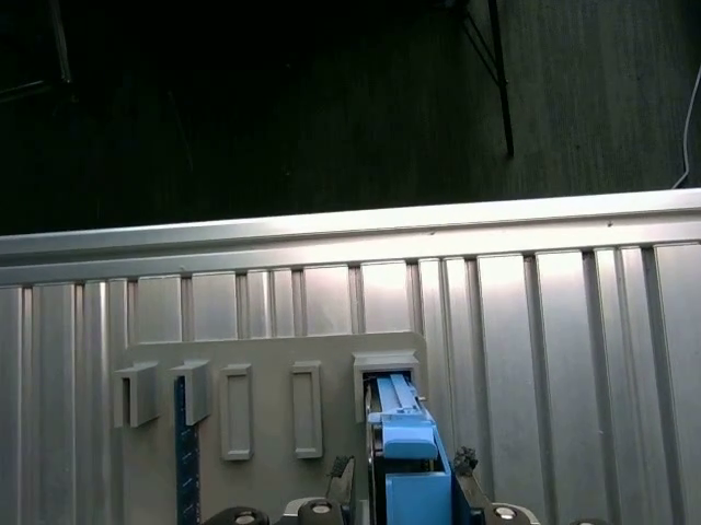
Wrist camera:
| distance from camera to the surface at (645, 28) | 107.8 centimeters |
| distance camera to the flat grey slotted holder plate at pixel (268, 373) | 28.5 centimeters |
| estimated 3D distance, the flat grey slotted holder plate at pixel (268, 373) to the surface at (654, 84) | 124.1 centimeters |
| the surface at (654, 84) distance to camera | 106.6 centimeters |
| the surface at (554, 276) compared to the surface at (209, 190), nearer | the surface at (554, 276) |
